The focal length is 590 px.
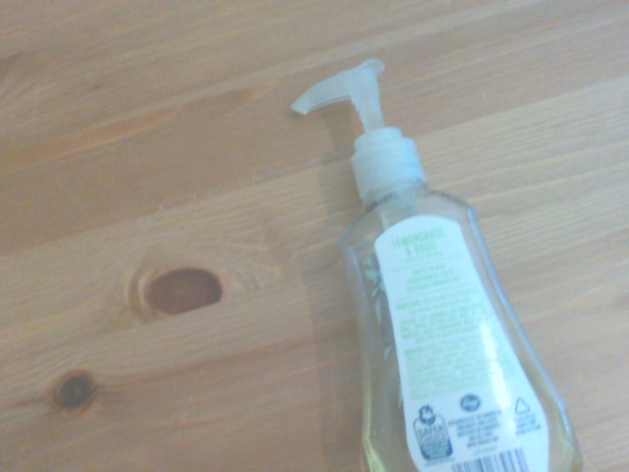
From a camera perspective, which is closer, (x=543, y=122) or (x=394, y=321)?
(x=394, y=321)

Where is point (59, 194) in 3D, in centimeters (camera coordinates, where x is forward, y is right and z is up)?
(25.5, -10.7, 2.1)

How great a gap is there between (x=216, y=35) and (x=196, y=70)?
1.9cm

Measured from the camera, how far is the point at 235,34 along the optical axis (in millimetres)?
271

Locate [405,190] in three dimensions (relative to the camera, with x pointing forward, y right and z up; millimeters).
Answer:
(224, 35, 20)

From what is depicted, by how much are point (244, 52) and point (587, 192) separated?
0.161m

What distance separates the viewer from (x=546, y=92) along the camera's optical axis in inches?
10.39

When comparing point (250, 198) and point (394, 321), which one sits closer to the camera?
point (394, 321)

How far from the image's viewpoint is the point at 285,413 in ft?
0.782

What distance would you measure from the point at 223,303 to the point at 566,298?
0.141 meters

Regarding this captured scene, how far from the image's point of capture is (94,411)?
0.238 m

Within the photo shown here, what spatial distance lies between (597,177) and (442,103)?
0.072 meters

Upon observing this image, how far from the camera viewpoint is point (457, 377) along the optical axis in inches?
7.71

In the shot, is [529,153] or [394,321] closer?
[394,321]

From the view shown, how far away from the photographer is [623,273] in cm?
24.7

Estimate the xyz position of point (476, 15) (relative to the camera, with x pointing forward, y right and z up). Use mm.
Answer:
(272, 75, 103)

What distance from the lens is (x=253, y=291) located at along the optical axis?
24.6 cm

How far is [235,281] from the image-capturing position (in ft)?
0.811

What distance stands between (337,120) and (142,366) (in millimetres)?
132

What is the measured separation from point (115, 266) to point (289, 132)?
0.307 ft

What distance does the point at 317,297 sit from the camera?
24.6cm
